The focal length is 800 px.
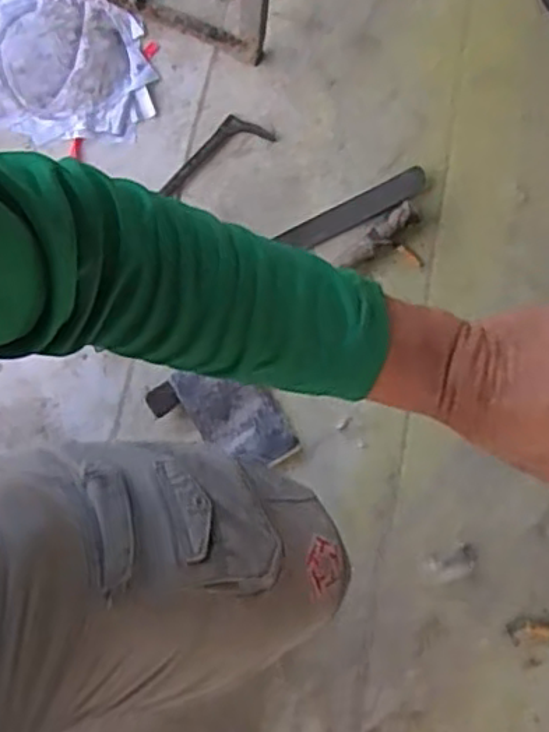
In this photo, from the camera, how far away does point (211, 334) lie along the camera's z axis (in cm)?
41.9

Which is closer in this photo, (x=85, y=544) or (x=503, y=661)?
(x=85, y=544)

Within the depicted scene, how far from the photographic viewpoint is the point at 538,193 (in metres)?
0.987

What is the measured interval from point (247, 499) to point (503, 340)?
0.814ft

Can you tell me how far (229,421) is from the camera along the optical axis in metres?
0.888

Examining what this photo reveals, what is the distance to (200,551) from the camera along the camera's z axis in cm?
59.3

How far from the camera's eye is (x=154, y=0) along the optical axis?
935 millimetres

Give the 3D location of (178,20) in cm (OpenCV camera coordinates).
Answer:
(-11.9, -43.6, 94.0)

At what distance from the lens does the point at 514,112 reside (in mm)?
989

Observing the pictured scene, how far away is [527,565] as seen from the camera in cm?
93.7

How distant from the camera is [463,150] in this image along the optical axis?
0.974 metres

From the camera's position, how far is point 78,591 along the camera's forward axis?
1.819 ft

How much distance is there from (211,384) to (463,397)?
0.448m

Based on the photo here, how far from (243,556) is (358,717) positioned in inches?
14.08

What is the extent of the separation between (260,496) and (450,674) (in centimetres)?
38.2

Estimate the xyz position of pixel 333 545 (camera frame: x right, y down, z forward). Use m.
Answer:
(0.039, 0.133, 0.682)

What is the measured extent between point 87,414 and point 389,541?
0.342 m

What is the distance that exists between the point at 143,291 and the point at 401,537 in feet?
1.941

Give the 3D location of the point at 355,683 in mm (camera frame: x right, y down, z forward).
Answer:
(69, 301, 889)
